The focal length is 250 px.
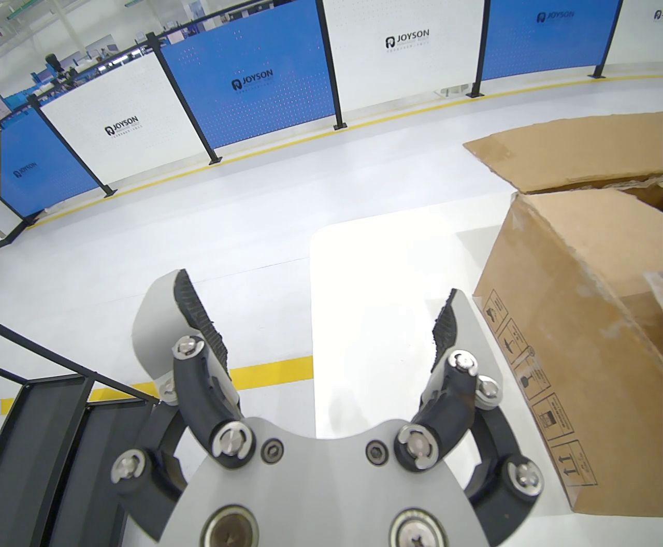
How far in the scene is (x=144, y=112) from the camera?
7.543ft

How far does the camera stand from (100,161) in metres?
2.577

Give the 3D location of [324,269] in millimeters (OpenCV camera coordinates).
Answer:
(5, -18, 419)

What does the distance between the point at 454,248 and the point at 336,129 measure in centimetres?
269.2

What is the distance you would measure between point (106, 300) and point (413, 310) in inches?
78.15

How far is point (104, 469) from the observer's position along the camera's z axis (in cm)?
84.3

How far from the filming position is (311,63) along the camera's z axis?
216.4 cm

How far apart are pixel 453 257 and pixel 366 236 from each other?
14.9 cm

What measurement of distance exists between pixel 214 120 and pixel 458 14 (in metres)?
2.422

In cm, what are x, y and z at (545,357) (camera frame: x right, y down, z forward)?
(19.1, 6.6, 20.2)

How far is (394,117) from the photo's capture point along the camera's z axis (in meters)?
2.519

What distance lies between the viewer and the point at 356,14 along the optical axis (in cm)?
192.5

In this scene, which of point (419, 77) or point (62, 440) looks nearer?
point (62, 440)

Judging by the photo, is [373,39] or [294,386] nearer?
[294,386]

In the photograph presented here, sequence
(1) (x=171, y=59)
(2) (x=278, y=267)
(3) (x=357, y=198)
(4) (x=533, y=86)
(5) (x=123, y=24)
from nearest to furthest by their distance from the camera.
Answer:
1. (2) (x=278, y=267)
2. (3) (x=357, y=198)
3. (1) (x=171, y=59)
4. (4) (x=533, y=86)
5. (5) (x=123, y=24)

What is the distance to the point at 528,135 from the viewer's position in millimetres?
270

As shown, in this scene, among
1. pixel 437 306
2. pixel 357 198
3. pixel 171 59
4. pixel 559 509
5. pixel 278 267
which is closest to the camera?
pixel 559 509

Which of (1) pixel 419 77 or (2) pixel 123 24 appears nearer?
(1) pixel 419 77

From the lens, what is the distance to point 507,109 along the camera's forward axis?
219.7 cm

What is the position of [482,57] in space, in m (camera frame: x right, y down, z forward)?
(1.550, -2.137, 2.208)

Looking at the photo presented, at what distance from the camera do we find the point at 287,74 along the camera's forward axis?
2210 millimetres

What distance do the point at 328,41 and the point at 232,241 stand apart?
6.442ft

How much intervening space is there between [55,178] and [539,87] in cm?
550.9
